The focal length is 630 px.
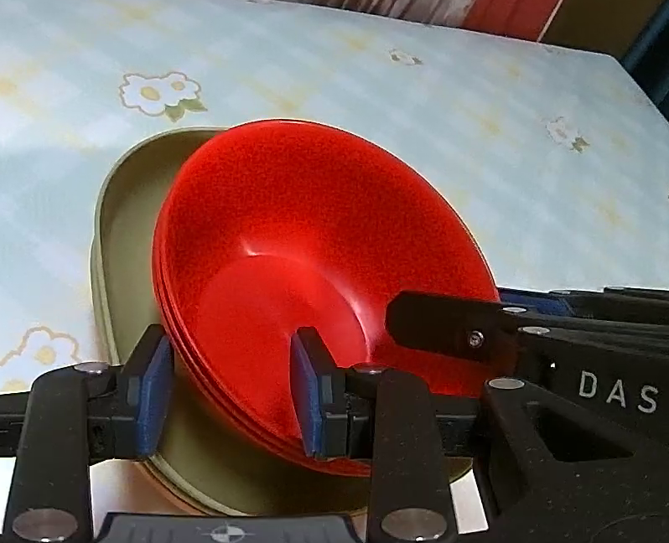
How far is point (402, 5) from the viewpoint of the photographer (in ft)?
1.700

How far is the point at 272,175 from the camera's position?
0.202 m

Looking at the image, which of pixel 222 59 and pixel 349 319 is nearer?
pixel 349 319

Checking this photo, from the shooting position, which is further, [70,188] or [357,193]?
[70,188]

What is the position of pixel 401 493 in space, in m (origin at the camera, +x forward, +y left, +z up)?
(0.073, -0.009, -0.027)

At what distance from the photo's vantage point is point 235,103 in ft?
1.067

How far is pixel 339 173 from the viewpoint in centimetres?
21.1

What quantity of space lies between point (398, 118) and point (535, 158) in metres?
0.109

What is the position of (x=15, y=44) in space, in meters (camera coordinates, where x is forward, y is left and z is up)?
(0.283, 0.167, 0.118)

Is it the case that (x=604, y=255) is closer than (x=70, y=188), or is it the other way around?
(x=70, y=188)

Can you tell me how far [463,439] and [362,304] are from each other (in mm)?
123

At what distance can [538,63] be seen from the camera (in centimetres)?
52.4

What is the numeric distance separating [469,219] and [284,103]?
0.123m

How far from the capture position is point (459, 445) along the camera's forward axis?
0.104 m

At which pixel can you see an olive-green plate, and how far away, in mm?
(125,246), 197 mm

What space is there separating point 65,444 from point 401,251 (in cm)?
15.7

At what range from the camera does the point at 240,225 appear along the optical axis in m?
0.204

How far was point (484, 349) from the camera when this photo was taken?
179 millimetres
